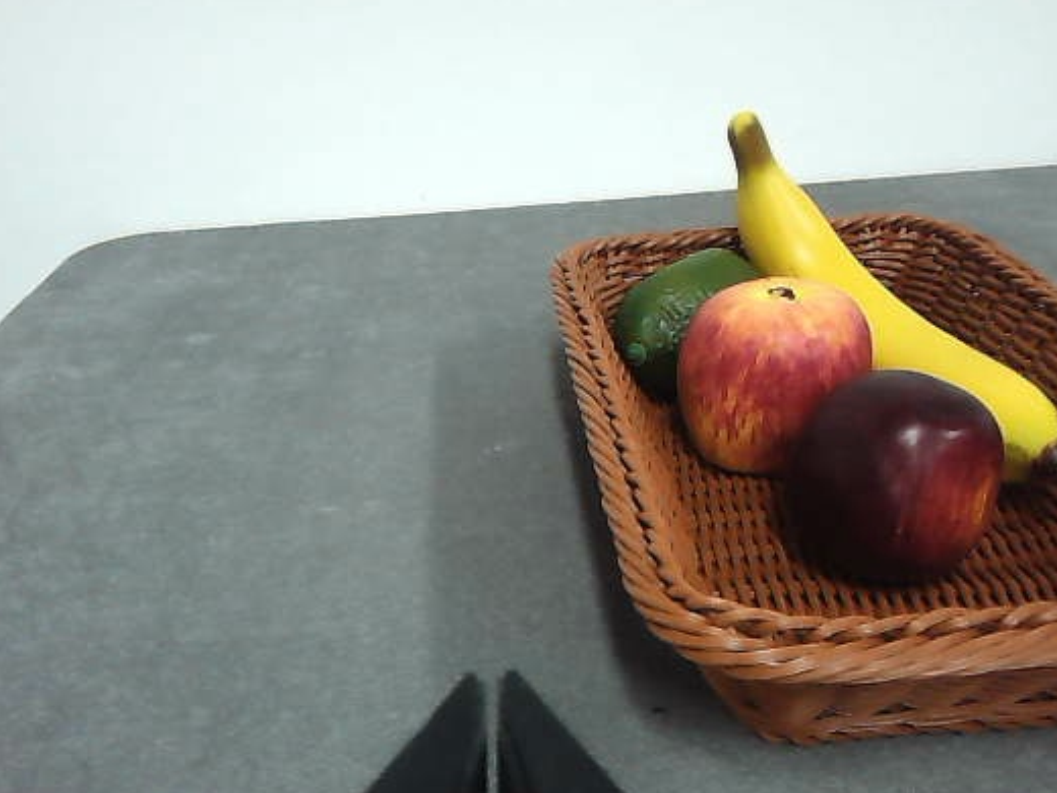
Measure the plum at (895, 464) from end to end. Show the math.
Physical span: about 6.6 cm
Opposite edges: (863, 580), (922, 372)
Span in pixels = sqrt((922 - 863)^2 + (580 - 372)^2) = 216 px
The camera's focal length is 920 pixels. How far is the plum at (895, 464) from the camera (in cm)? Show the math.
Distance = focal length * physical span / span in pixels = 920 * 6.6 / 216 = 28.1 cm
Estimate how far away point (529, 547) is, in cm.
34.3
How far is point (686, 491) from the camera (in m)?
0.35
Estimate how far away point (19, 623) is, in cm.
32.2
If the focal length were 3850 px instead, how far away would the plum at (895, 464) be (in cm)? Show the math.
Distance = focal length * physical span / span in pixels = 3850 * 6.6 / 216 = 117.6 cm
